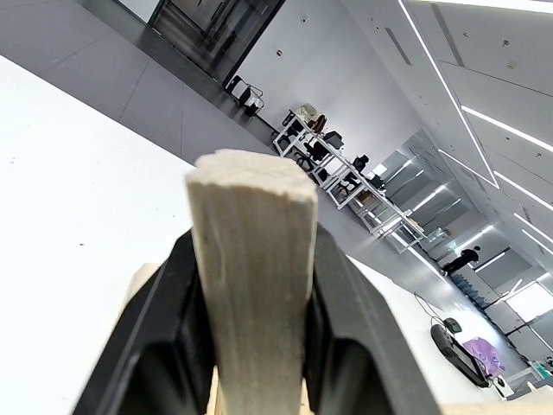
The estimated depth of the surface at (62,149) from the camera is 29 centimetres.
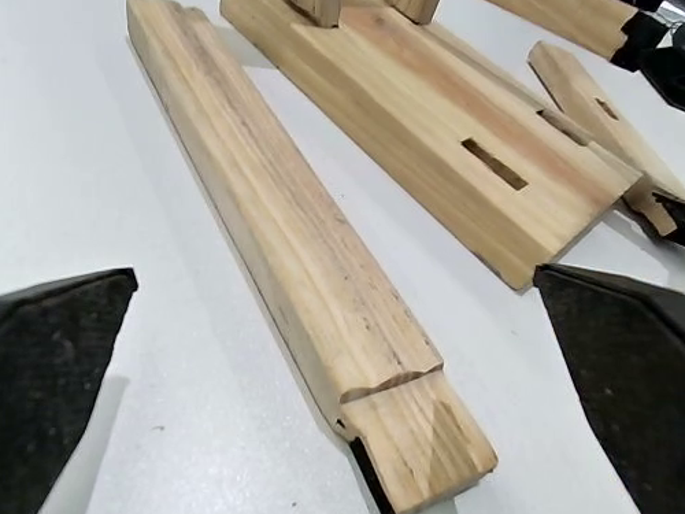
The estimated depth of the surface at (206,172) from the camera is 16 centimetres.
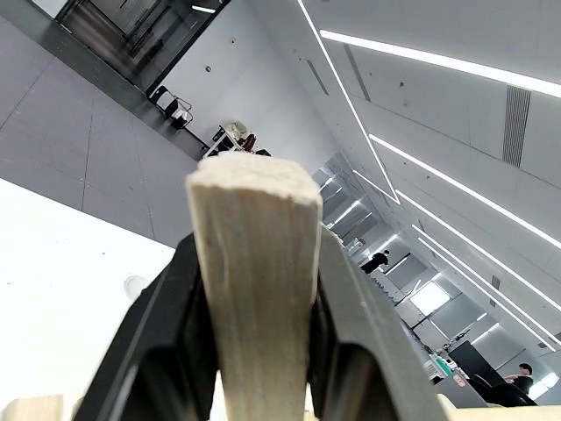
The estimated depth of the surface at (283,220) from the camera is 6 centimetres.
